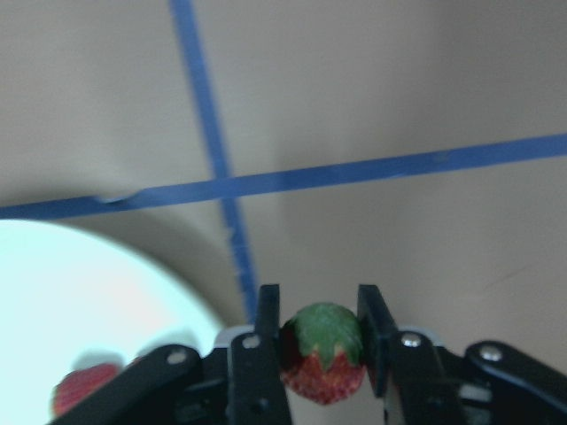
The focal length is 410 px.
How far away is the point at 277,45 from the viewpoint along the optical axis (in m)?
0.173

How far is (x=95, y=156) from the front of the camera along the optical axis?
0.193m

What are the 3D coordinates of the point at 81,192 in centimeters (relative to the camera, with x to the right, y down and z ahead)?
(-10.0, -0.9, 19.9)

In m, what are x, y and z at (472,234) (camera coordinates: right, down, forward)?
(0.087, 0.011, 0.197)

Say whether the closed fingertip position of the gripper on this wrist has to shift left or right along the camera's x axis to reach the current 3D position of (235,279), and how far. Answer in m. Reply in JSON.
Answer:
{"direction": "left", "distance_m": 0.039}

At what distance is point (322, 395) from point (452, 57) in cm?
14.1

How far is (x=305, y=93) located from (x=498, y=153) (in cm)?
9.0

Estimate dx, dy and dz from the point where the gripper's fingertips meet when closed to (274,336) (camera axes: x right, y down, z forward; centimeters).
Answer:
(-1.6, -0.3, -4.1)

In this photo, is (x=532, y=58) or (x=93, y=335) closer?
(x=532, y=58)

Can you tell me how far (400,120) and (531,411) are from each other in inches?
4.93

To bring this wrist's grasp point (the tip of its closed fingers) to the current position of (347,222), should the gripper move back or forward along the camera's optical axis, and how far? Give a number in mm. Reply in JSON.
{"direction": "forward", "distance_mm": 38}

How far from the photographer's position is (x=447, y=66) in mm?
173

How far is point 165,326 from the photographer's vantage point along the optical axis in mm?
213

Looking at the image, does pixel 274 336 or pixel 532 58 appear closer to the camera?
pixel 274 336

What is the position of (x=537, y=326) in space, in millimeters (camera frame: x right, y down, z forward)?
(127, 59, 212)

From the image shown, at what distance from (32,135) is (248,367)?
0.528 ft

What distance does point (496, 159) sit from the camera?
185 millimetres

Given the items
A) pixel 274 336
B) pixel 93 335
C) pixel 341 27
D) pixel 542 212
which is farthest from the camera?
pixel 93 335

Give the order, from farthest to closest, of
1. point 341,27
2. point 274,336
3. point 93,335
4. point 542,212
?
point 93,335 > point 542,212 > point 341,27 > point 274,336

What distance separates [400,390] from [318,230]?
11.8 cm

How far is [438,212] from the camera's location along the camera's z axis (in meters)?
0.194

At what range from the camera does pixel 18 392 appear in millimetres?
219

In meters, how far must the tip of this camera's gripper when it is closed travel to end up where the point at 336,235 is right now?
0.049

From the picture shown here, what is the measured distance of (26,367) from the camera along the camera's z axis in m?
0.218

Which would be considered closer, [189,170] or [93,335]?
[189,170]

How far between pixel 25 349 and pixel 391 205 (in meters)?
0.201

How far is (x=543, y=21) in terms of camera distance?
0.166m
